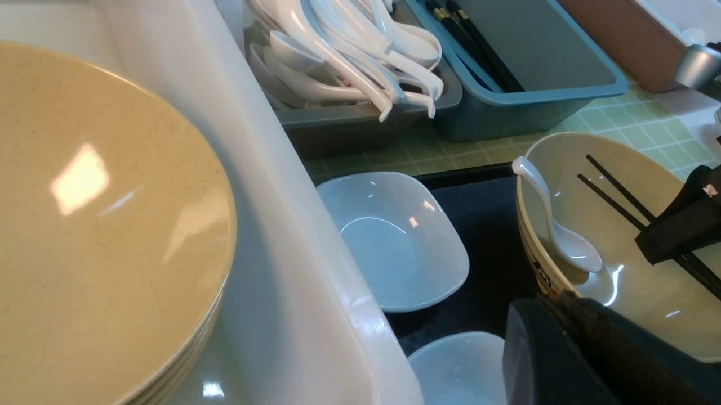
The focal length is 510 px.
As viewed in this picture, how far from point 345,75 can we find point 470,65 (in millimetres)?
318

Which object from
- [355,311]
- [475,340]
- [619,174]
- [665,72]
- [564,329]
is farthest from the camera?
[665,72]

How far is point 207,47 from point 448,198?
28.0 centimetres

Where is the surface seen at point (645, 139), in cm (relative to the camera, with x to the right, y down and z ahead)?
(38.0, -9.4, 68.7)

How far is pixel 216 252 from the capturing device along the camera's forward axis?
256mm

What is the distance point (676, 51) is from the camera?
2.344ft

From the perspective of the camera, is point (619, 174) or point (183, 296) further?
point (619, 174)

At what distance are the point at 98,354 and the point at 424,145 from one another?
376 millimetres

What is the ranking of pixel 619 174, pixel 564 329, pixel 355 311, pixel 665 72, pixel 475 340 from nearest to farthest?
pixel 564 329, pixel 355 311, pixel 475 340, pixel 619 174, pixel 665 72

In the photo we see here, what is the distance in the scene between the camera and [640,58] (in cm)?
75.9

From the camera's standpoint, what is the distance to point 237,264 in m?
0.31

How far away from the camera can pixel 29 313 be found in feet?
0.89

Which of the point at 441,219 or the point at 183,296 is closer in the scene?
the point at 183,296

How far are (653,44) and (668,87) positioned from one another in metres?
0.08

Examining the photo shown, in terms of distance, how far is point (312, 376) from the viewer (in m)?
0.25

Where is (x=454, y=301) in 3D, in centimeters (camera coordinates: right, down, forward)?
(7.8, 7.8, 42.9)

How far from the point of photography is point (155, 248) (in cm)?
28.8

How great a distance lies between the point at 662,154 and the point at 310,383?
61.6cm

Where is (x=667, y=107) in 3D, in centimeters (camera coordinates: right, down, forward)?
(45.3, -15.1, 76.0)

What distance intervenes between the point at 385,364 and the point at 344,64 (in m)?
0.26

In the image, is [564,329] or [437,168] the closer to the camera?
[564,329]

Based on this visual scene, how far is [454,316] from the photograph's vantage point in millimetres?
419

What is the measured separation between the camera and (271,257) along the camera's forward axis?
26.8cm
